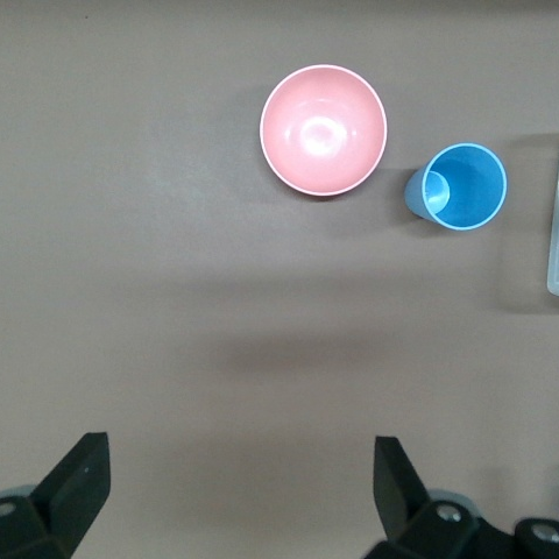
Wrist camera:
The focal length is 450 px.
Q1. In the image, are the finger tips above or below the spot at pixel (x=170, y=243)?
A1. In the image, the finger tips are below the spot at pixel (x=170, y=243).

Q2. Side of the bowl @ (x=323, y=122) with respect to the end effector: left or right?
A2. It's right for the bowl @ (x=323, y=122).

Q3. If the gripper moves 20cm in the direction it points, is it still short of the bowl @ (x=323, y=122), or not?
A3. yes

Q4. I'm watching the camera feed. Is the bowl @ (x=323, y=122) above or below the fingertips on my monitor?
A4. The bowl @ (x=323, y=122) appears above the fingertips in the camera image.

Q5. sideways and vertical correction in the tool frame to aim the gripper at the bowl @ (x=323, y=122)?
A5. It's 6.9cm right and 19.8cm up in the gripper's frame.

